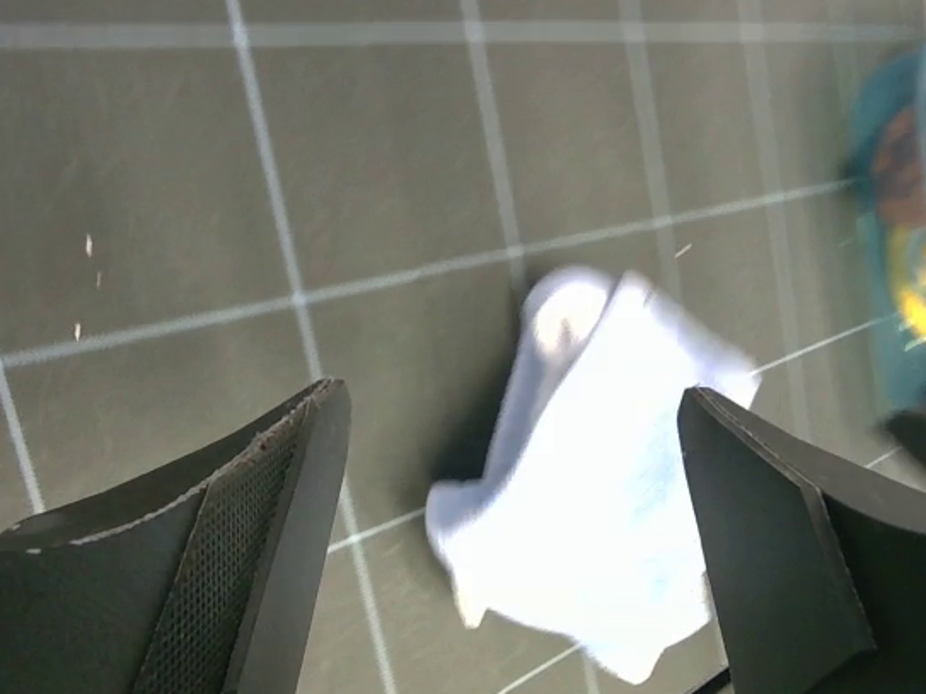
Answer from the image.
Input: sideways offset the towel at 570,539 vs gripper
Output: Right: 2.2 centimeters
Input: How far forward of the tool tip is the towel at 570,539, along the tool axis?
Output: ~3.4 centimeters
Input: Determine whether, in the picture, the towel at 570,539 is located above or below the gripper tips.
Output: Below
